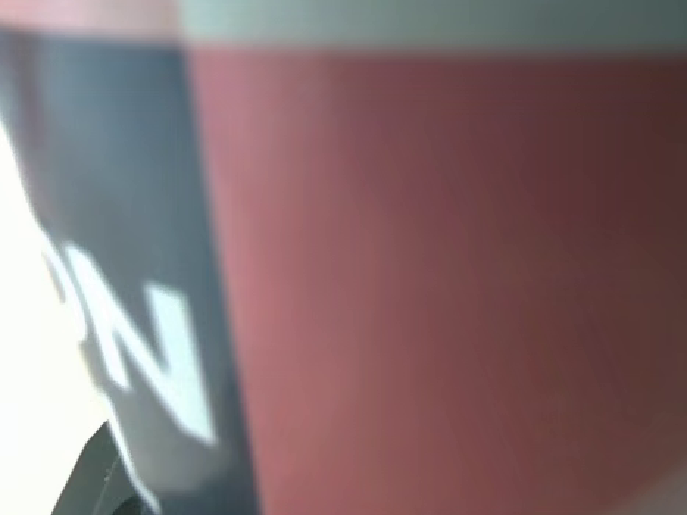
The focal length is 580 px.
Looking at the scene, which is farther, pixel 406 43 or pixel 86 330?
pixel 86 330

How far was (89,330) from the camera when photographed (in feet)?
0.203

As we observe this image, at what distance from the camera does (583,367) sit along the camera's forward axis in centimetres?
4.7

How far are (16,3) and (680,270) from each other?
0.194 ft

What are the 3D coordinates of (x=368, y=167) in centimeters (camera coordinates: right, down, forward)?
(0.2, -0.7, 4.4)

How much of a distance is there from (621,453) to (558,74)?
3.3cm

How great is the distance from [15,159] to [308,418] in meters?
0.040

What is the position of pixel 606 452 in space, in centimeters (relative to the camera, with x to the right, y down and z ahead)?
(2.4, 1.7, 5.1)

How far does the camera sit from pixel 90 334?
6.2cm

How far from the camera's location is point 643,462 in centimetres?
5.2

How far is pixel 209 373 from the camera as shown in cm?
5.2

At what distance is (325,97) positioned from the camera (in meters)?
0.043

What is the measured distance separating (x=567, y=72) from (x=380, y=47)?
14mm

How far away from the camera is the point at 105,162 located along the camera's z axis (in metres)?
0.050

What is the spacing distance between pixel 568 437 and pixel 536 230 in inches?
0.75

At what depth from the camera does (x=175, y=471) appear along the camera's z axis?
0.060 m

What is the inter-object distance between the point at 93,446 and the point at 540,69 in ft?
0.227

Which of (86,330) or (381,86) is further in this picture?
(86,330)

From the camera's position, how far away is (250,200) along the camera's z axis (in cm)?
4.6

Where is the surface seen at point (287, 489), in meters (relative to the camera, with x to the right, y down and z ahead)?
(-0.005, 0.022, 0.054)
